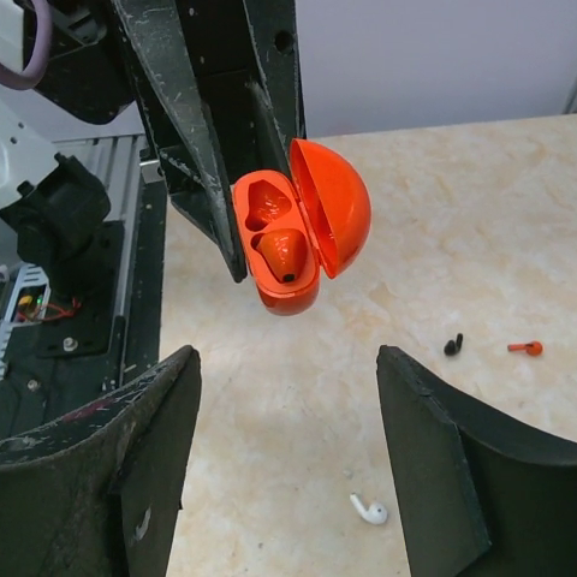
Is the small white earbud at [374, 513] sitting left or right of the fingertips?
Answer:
right
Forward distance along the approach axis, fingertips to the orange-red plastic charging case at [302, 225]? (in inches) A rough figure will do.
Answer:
around 1 in
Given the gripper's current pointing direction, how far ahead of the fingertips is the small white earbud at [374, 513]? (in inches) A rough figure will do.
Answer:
around 1 in
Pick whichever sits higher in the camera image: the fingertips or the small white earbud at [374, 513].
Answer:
the fingertips
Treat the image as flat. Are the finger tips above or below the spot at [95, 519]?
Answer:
above
